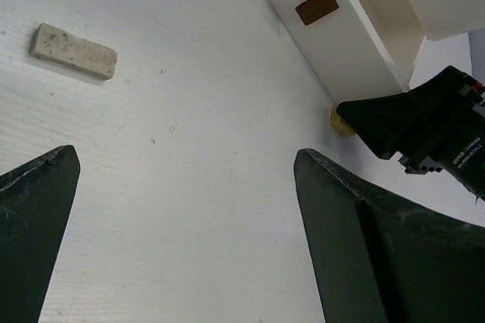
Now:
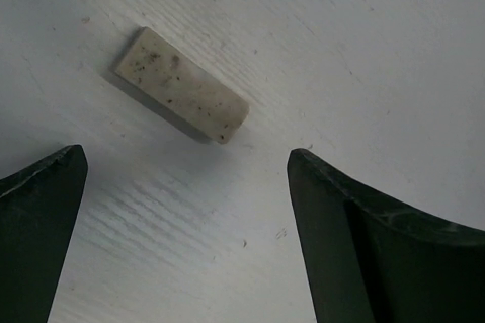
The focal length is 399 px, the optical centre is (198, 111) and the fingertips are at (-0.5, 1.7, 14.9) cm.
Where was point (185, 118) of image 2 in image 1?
[84, 67]
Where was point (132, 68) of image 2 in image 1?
[43, 46]
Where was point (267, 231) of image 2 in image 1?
[163, 129]
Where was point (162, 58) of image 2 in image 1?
[57, 36]
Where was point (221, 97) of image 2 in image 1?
[98, 50]
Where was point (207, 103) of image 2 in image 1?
[92, 55]
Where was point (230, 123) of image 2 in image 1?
[110, 62]
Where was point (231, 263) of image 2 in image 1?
[151, 157]
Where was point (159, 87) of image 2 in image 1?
[63, 52]
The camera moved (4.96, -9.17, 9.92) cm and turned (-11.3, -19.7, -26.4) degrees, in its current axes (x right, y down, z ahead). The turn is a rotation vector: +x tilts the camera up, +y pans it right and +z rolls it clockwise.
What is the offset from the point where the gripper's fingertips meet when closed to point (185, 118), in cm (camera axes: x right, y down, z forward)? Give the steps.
Match in image 1: (84, 67)
Lens distortion: small
With the camera's turn undone = (84, 67) rotated by (11.3, 19.7, 26.4) degrees = (268, -28)
Shift in y = -28 - 118 = -146 px
Pixels from centre = -28 - 111 = -139 px
Depth = (focal length * move down - pixels from centre * move ahead) / shift = (399 * (-9.17) - (-139) * 9.92) / (-146) = (-3658.83 - (-1378.88)) / (-146) = -2279.95 / (-146) = 15.6 cm
Right of the camera = (x - centre x) * depth / focal length = (185 - 198) * 15.6 / 399 = -0.5 cm
Down from the camera = (y - centre y) * depth / focal length = (118 - 111) * 15.6 / 399 = 0.3 cm
From the fingertips = (right, down, depth) - fingertips = (-0.5, 0.3, 15.6) - (-0.5, 1.7, 14.9) = (0.0, -1.4, 0.7) cm
Between the fingers? maybe
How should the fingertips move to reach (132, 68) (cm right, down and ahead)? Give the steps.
Match in image 1: (43, 46)
Lens distortion: small
With the camera's turn undone = (43, 46) rotated by (11.3, 19.7, 26.4) degrees = (241, -63)
Shift in y = -63 - 68 = -131 px
Pixels from centre = -63 - 111 = -174 px
Depth = (focal length * move down - pixels from centre * move ahead) / shift = (399 * (-9.17) - (-174) * 9.92) / (-131) = (-3658.83 - (-1726.08)) / (-131) = -1932.75 / (-131) = 14.8 cm
Right of the camera = (x - centre x) * depth / focal length = (132 - 198) * 14.8 / 399 = -2.4 cm
Down from the camera = (y - centre y) * depth / focal length = (68 - 111) * 14.8 / 399 = -1.6 cm
From the fingertips = (right, down, depth) - fingertips = (-2.4, -1.6, 14.8) - (-0.5, 1.7, 14.9) = (-1.9, -3.3, -0.1) cm
Between the fingers? no
